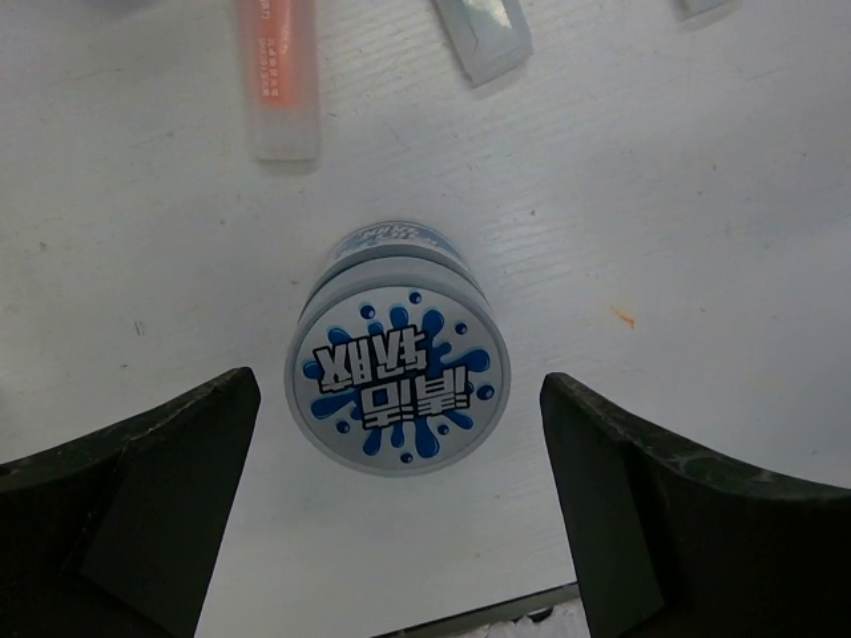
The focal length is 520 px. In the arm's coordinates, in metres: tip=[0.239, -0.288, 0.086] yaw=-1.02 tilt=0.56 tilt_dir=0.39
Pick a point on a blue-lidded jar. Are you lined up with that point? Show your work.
Blue-lidded jar: at (396, 375)
Going straight down, the gripper lands at: (396, 382)
Offset right in the image ≈ 0.000 m
Offset up in the image ≈ 0.004 m
Image right, in the arm's axes = (cos(yaw), sin(yaw)) = (cos(-1.02), sin(-1.02)) = (0.523, -0.852)
Image up, in the arm's axes = (-sin(yaw), cos(yaw)) = (0.852, 0.523)
Move = offset right × image right + offset up × image up = 0.000 × (0.523, -0.852) + 0.004 × (0.852, 0.523) = (0.003, 0.002) m
Target = tip + move = (0.239, -0.288) + (0.003, 0.002) = (0.242, -0.286) m
Length of the move = √(0.003² + 0.002²) = 0.004 m
Lined up (within 0.02 m)? 0.004 < 0.02, so yes
